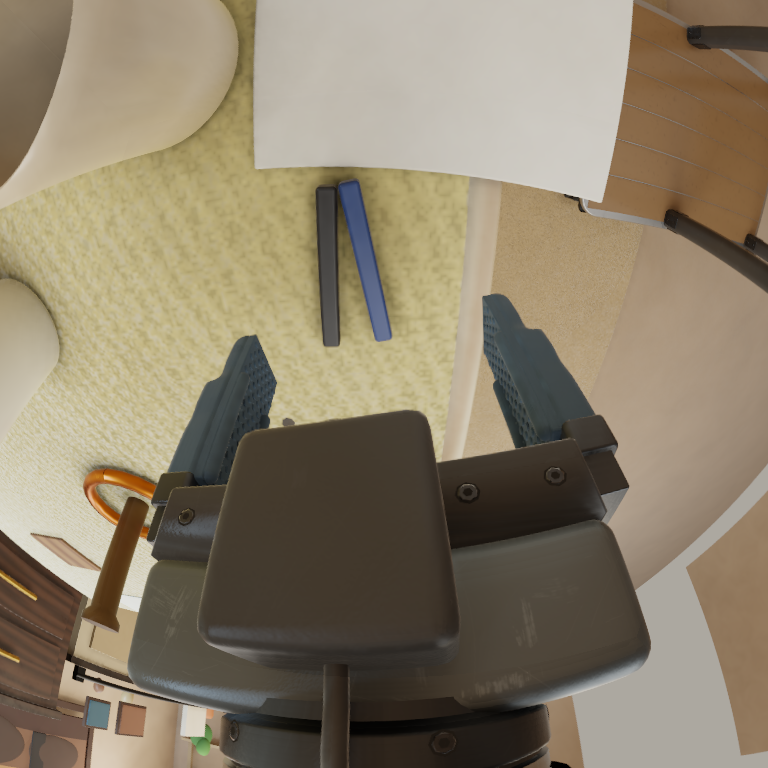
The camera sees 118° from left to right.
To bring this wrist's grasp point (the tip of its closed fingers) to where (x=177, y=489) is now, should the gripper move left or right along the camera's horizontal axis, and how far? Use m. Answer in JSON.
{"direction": "left", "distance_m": 0.045}

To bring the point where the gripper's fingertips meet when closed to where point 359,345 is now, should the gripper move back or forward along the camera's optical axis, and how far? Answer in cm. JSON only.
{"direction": "forward", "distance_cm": 6.4}

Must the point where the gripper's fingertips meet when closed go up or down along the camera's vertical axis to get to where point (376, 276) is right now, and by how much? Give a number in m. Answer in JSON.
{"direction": "up", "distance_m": 0.036}

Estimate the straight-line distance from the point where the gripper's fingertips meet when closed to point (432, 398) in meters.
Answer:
0.10

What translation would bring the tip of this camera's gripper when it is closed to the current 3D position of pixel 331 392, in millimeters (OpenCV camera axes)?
(-29, 24, 86)

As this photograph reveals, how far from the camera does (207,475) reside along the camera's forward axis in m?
0.10

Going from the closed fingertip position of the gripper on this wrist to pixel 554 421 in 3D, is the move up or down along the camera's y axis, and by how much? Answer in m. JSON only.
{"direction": "down", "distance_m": 0.028}

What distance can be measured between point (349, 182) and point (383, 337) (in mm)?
86

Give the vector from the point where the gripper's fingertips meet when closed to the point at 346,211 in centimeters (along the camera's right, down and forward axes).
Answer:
(-1.2, -6.2, 0.3)

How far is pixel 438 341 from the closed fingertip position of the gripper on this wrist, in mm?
75

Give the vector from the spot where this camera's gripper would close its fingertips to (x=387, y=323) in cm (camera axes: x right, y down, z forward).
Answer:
(0.7, -1.4, 4.4)

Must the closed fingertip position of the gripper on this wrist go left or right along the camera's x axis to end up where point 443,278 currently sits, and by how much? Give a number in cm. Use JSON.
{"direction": "right", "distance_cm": 3.7}

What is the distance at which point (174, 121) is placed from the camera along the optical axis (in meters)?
0.10

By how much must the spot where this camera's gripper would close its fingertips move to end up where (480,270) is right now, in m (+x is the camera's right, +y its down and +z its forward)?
(0.060, -0.046, 0.043)

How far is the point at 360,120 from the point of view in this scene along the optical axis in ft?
0.45

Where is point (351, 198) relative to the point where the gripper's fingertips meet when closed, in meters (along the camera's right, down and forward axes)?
(-0.010, -0.067, -0.001)

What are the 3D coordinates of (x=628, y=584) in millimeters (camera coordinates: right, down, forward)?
(40, 33, 46)

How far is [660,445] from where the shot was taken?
1556 mm
